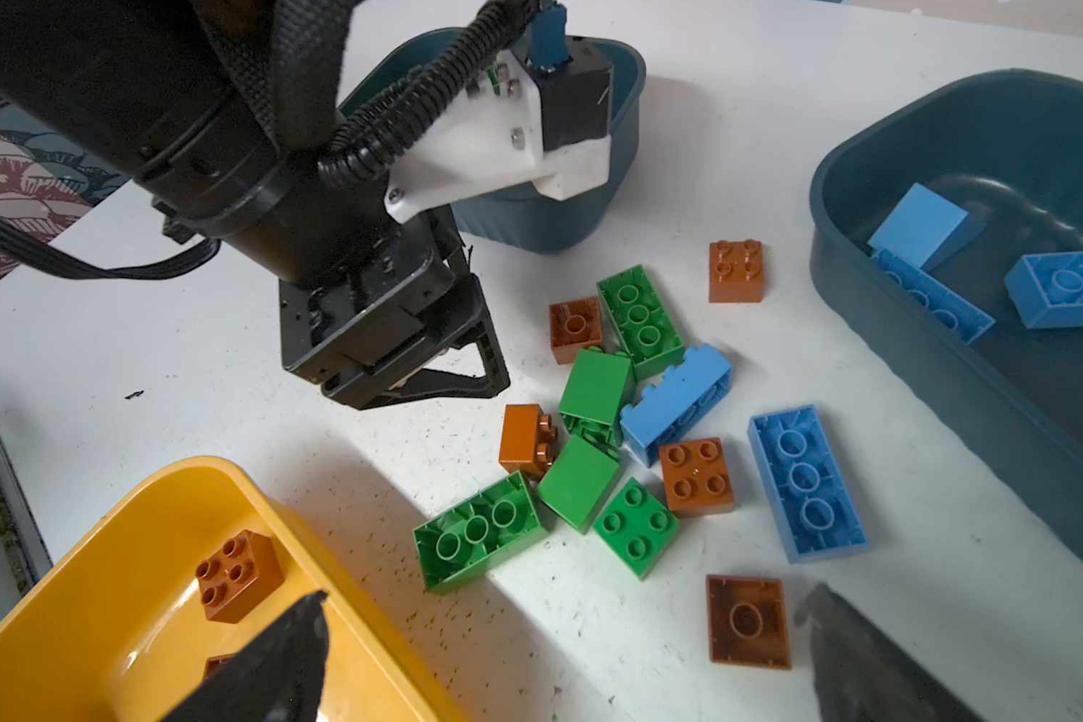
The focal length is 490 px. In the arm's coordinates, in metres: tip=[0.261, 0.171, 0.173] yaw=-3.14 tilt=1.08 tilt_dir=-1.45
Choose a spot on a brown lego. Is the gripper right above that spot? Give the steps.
Brown lego: at (747, 619)
Spot straight below the gripper: (638, 659)
Error right in the image ≈ 0.050 m
Error up in the image ≈ 0.013 m
Image right, in the arm's axes = (cos(yaw), sin(yaw)) = (cos(-3.14), sin(-3.14)) = (-1.000, -0.002)
Image up, in the arm's axes = (-sin(yaw), cos(yaw)) = (0.002, -1.000)
Move = error right × image right + error up × image up = 0.050 × (-1.000, -0.002) + 0.013 × (0.002, -1.000) = (-0.050, -0.013) m
New position = tip + move = (0.261, 0.171) + (-0.050, -0.013) = (0.211, 0.158) m
Distance to move = √((-0.050)² + (-0.013)²) = 0.052 m
Lined up (within 0.02 m)? 0.052 ≥ 0.02, so no
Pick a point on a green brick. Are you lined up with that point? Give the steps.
Green brick: at (493, 525)
Spot straight below the gripper: (638, 659)
Error right in the image ≈ -0.070 m
Error up in the image ≈ 0.056 m
Image right, in the arm's axes = (cos(yaw), sin(yaw)) = (cos(-3.14), sin(-3.14)) = (-1.000, -0.002)
Image up, in the arm's axes = (-sin(yaw), cos(yaw)) = (0.002, -1.000)
Move = error right × image right + error up × image up = -0.070 × (-1.000, -0.002) + 0.056 × (0.002, -1.000) = (0.070, -0.056) m
New position = tip + move = (0.261, 0.171) + (0.070, -0.056) = (0.331, 0.115) m
Distance to move = √(0.070² + (-0.056)²) = 0.090 m
Lined up (within 0.02 m)? 0.090 ≥ 0.02, so no
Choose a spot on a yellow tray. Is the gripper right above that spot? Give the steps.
Yellow tray: at (90, 661)
Spot straight below the gripper: (638, 659)
Error right in the image ≈ -0.291 m
Error up in the image ≈ 0.002 m
Image right, in the arm's axes = (cos(yaw), sin(yaw)) = (cos(-3.14), sin(-3.14)) = (-1.000, -0.002)
Image up, in the arm's axes = (-sin(yaw), cos(yaw)) = (0.002, -1.000)
Move = error right × image right + error up × image up = -0.291 × (-1.000, -0.002) + 0.002 × (0.002, -1.000) = (0.291, -0.001) m
New position = tip + move = (0.261, 0.171) + (0.291, -0.001) = (0.552, 0.170) m
Distance to move = √(0.291² + (-0.001)²) = 0.291 m
Lined up (within 0.02 m)? 0.291 ≥ 0.02, so no
